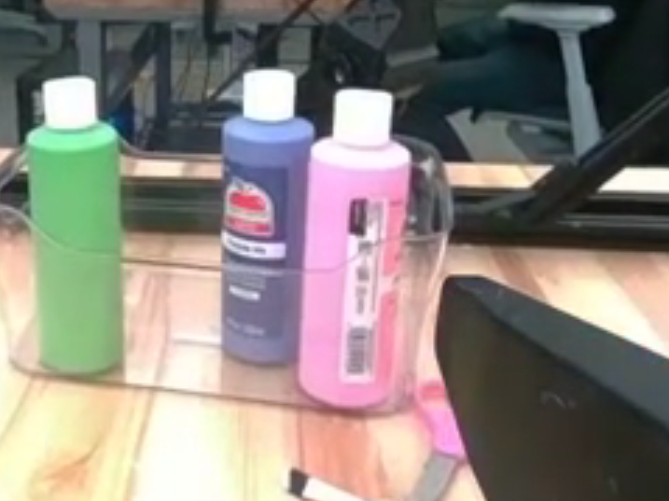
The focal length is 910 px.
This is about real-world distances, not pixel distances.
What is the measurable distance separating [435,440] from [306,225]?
0.124 m

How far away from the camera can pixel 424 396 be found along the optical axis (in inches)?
20.55

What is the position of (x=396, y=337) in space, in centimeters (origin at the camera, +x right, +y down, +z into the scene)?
(2.9, 4.4, 49.4)

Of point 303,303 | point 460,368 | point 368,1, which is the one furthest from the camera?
point 368,1

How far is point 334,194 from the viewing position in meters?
0.455

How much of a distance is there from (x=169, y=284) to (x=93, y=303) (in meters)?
0.044

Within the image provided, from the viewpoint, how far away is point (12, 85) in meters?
3.861

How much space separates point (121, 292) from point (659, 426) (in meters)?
0.435

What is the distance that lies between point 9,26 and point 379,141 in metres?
4.440

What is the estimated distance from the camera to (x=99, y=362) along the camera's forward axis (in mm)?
503

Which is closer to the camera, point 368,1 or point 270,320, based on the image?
point 270,320

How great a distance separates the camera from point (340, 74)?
64.6cm

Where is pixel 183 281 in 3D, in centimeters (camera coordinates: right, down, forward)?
(-8.1, 1.7, 48.3)

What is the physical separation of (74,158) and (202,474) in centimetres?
16.8

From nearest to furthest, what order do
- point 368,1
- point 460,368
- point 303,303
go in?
point 460,368, point 303,303, point 368,1

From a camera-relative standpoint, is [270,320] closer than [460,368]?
No

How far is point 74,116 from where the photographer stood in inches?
17.72

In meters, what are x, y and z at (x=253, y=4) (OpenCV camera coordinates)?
(-0.162, -0.495, 1.801)

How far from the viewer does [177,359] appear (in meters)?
0.503

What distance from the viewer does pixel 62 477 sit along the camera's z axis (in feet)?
1.408

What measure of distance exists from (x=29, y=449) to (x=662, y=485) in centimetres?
41.3

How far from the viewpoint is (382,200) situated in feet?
1.489
